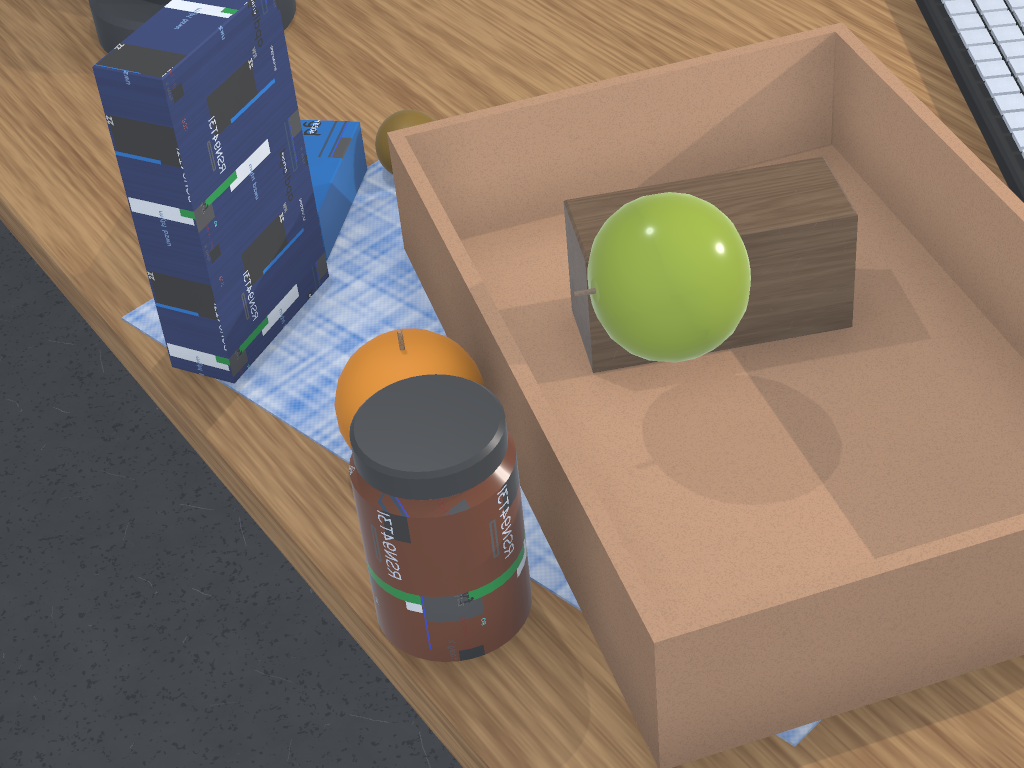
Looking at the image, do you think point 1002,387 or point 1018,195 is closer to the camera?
point 1002,387

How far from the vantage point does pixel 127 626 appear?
1.86 meters

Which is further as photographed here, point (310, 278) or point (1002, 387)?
point (310, 278)

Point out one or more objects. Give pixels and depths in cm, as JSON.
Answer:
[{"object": "jar", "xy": [441, 517], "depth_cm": 69.0}]

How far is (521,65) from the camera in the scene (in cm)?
112.4

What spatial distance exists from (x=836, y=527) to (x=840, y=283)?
5.57 inches

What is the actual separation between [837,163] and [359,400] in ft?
1.14

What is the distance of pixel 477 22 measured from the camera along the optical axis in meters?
1.17

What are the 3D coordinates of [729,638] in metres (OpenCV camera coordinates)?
(0.081, 0.094, 0.661)

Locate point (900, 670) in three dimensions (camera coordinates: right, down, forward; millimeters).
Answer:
(154, 113, 707)

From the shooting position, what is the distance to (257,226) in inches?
34.95

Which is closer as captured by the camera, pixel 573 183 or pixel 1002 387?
pixel 1002 387

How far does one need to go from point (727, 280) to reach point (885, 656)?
178 mm

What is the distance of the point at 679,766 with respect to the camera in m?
0.70

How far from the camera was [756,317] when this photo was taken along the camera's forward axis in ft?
2.87

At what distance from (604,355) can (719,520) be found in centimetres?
11.8

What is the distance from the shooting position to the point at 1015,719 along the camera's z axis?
0.70 m

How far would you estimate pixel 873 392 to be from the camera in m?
0.85
